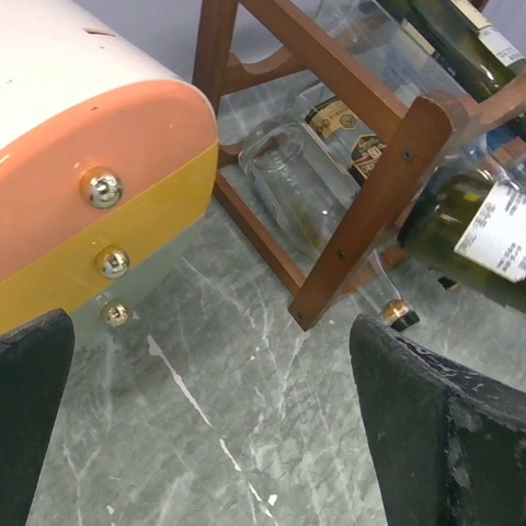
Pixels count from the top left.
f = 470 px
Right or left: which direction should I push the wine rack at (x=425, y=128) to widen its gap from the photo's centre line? right
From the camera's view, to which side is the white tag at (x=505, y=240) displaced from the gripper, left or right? right
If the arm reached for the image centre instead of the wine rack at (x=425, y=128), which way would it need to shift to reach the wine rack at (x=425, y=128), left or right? right
